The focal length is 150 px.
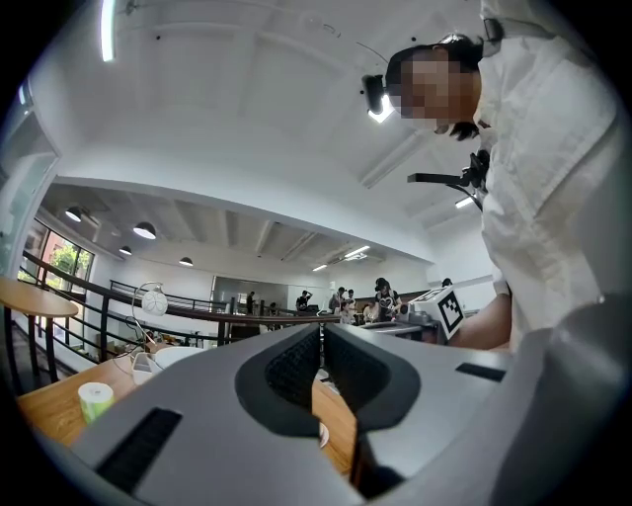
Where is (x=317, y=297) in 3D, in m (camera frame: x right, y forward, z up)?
(-0.002, 5.607, -1.735)

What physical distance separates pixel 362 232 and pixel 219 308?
240.38 inches

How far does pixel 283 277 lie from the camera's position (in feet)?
20.57

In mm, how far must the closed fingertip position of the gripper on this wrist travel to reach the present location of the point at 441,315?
195

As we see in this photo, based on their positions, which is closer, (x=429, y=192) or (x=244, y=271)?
(x=429, y=192)

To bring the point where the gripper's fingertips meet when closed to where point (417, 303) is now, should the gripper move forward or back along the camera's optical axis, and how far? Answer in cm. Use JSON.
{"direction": "forward", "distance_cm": 11.7}

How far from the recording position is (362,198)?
2704mm

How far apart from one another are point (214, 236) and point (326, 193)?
514.8 centimetres

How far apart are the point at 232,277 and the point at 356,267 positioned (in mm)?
5157

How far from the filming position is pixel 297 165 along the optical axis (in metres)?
2.15

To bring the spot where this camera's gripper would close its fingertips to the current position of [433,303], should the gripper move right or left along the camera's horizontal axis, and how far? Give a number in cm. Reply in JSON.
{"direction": "right", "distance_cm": 17.0}

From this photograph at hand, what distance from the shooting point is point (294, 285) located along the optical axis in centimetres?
596.4

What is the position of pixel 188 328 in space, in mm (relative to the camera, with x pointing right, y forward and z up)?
(-4963, 4292, -2906)

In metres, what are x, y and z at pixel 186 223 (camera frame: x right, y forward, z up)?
(-4.616, 4.202, 1.027)

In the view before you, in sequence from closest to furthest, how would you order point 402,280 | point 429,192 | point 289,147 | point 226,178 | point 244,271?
point 226,178 < point 289,147 < point 429,192 < point 402,280 < point 244,271

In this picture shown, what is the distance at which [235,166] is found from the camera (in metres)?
1.62

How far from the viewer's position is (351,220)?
2.33 metres

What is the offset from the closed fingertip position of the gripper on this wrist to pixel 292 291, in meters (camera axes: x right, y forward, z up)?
(-0.973, 5.566, -1.434)

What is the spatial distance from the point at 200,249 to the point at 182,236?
992mm

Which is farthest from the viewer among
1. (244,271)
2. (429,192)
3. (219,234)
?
(244,271)

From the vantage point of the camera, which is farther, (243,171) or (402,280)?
(402,280)

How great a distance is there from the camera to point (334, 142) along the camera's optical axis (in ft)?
7.28

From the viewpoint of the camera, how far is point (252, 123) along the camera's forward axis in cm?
187.7

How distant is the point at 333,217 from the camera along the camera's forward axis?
2.15 metres

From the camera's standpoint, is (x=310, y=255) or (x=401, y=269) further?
(x=310, y=255)

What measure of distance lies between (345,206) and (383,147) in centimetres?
129.7

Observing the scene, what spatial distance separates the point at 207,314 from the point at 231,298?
5007 mm
